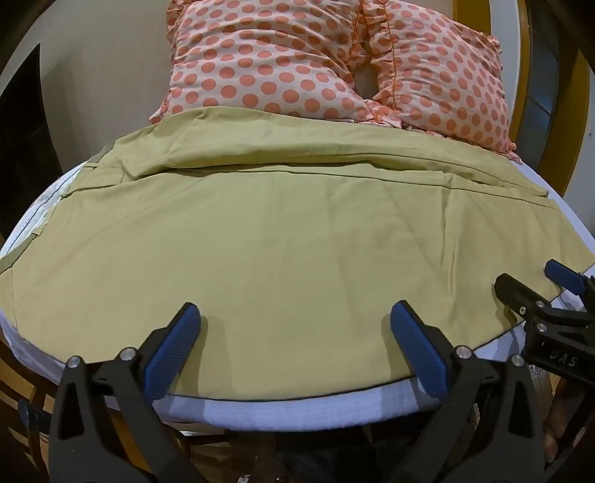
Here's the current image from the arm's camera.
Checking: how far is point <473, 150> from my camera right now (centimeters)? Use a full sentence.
Point <473, 150> has a depth from the camera of 34.3 centimetres.
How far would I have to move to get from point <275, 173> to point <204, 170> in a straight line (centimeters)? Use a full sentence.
Going straight from point <275, 173> to point <204, 170> covers 8.3 centimetres.
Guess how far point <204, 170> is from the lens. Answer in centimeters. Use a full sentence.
The camera is separated from point <204, 170> by 23.1 centimetres.
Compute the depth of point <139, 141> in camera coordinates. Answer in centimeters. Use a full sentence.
The depth of point <139, 141> is 33.3 centimetres.
